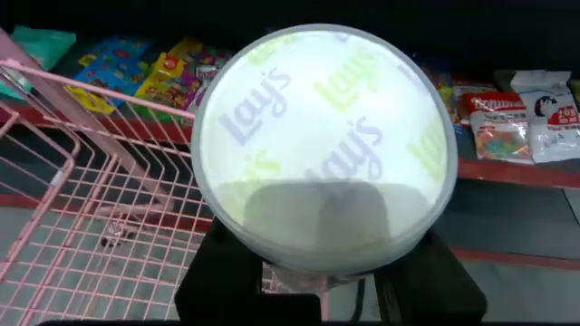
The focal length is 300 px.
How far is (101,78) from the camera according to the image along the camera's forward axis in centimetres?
60.3

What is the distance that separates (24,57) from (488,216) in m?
1.253

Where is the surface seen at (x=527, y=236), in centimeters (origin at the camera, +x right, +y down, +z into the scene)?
(81.8, 23.5, 101.0)

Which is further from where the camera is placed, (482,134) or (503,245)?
(503,245)

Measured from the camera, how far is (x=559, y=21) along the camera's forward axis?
66.1cm

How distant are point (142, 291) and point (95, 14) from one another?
0.767 meters

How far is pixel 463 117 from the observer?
2.150ft

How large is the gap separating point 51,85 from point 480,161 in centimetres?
74.4

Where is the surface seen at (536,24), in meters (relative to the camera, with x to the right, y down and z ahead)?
(0.561, -0.330, 0.669)

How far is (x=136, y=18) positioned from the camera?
69.3cm

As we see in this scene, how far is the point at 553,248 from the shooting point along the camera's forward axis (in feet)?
3.281

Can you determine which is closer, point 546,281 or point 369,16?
point 369,16

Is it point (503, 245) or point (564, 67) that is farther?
point (503, 245)

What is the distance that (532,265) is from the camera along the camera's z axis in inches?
39.35

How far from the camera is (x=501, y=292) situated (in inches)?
38.39

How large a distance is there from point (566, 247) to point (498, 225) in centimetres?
24.0

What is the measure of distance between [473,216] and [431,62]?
59.6cm

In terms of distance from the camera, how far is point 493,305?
3.101ft

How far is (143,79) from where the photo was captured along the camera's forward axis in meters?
0.633

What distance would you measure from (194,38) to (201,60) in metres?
0.082

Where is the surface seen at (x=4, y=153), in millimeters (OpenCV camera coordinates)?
(-926, -50, 941)
